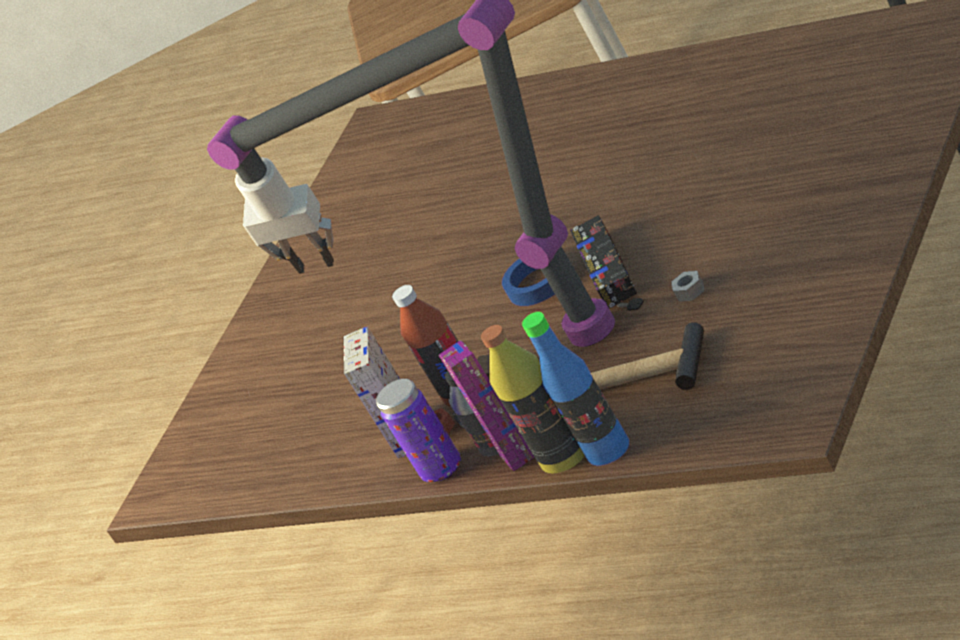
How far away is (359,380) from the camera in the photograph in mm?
4187

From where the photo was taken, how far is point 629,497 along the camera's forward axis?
197.36 inches

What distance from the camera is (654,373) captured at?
4122 millimetres

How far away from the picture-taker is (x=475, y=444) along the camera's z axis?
164.11 inches

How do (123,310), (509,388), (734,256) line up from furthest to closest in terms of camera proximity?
(123,310), (734,256), (509,388)

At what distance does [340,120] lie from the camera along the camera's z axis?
6.488 m

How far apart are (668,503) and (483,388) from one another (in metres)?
0.977

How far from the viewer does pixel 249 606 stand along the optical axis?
5269 mm

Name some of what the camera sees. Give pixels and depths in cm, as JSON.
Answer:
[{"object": "bottle", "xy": [426, 337], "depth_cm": 422.9}, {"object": "box", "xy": [603, 262], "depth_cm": 433.9}]

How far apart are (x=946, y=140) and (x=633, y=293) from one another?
481 mm

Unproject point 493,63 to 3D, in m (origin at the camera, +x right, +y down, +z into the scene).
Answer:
(0.017, -0.329, 3.953)

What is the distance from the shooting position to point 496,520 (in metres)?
5.132

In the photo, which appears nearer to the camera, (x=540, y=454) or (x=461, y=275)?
(x=540, y=454)

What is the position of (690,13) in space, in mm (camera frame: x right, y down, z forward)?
(420, -612, 6153)

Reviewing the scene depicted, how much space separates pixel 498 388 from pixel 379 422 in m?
0.288

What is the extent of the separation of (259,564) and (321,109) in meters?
1.409

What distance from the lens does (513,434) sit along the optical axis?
409.0 cm

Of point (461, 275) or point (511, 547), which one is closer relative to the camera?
point (461, 275)
